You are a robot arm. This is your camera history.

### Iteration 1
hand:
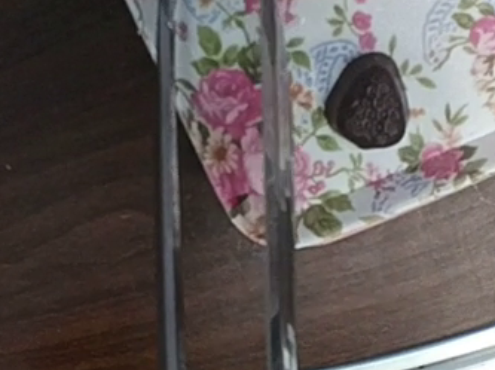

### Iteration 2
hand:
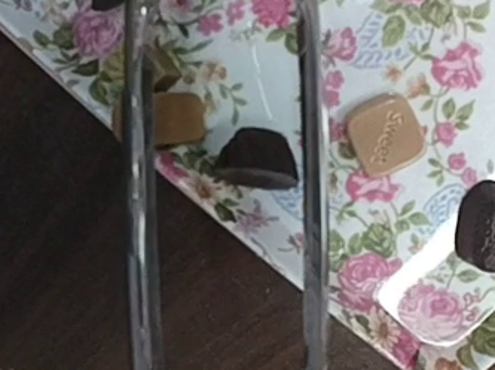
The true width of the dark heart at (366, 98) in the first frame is 0.03 meters.
